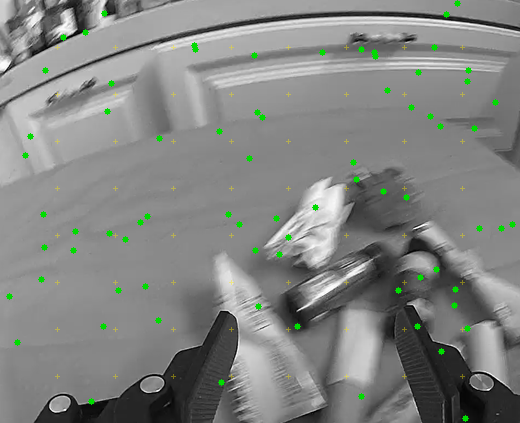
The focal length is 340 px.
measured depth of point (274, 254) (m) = 0.203
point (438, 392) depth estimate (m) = 0.065
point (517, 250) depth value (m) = 0.186
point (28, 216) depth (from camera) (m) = 0.335
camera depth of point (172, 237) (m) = 0.262
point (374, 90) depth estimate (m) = 0.576
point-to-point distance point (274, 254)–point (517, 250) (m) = 0.173
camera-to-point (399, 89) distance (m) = 0.576
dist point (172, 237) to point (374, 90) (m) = 0.490
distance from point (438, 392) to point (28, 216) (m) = 0.425
